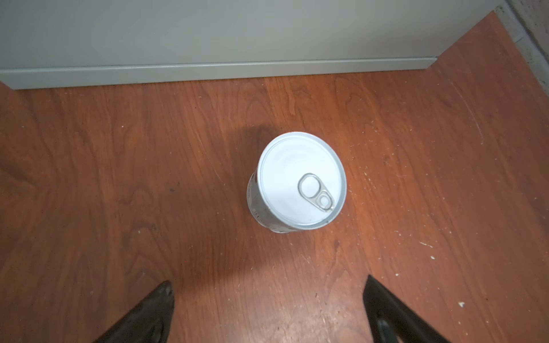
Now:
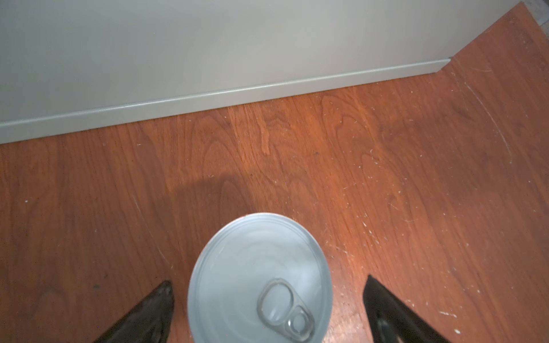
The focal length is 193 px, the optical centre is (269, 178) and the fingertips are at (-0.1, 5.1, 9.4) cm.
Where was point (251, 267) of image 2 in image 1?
[294, 164]
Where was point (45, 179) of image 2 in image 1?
[134, 113]
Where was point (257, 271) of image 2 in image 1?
[298, 167]
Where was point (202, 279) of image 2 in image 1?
[264, 168]
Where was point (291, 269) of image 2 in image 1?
[319, 169]
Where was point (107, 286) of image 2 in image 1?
[179, 191]
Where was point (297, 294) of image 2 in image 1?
[323, 184]
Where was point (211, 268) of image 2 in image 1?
[269, 163]
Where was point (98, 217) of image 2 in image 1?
[172, 144]
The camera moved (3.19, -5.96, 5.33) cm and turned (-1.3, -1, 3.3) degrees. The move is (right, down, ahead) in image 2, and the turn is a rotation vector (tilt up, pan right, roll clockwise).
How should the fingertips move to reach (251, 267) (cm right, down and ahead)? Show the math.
Same point in image 1: (294, 164)
Lens distortion: small
Without the rotation = (294, 164) rotated by (1.3, 1, -3.3) degrees = (297, 158)
Parallax in y = 158 - 267 = -109 px
Pixels from centre = 158 - 178 = -20 px
Depth = (focal length * move down - pixels from centre * move ahead) / parallax = (193 * (-5.96) - (-20) * 5.33) / (-109) = (-1150.28 - (-106.6)) / (-109) = -1043.68 / (-109) = 9.6 cm
Right of the camera ~ -0.9 cm
Down from the camera ~ 4.1 cm
From the fingertips = (right, down, depth) - fingertips = (-0.9, 4.1, 9.6) - (-0.1, 5.1, 9.4) = (-0.8, -1.0, 0.2) cm
Is that point where the fingertips would close? maybe
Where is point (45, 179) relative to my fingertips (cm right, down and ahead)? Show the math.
Same point in image 1: (134, 113)
Lens distortion: small
Without the rotation = (134, 113) rotated by (1.3, 1, -3.3) degrees = (134, 117)
Parallax in x = 134 - 45 = 89 px
Pixels from centre = 134 - 269 = -135 px
Depth = (focal length * move right - pixels from centre * move ahead) / parallax = (193 * 3.19 - (-135) * 5.33) / 89 = (615.67 - (-719.55)) / 89 = 1335.22 / 89 = 15.0 cm
Right of the camera = (x - centre x) * depth / focal length = (45 - 269) * 15.0 / 193 = -17.4 cm
Down from the camera = (y - centre y) * depth / focal length = (179 - 178) * 15.0 / 193 = 0.1 cm
From the fingertips = (right, down, depth) - fingertips = (-17.4, 0.1, 15.0) - (-0.1, 5.1, 9.4) = (-17.3, -5.0, 5.6) cm
Is that point where the fingertips would close? no
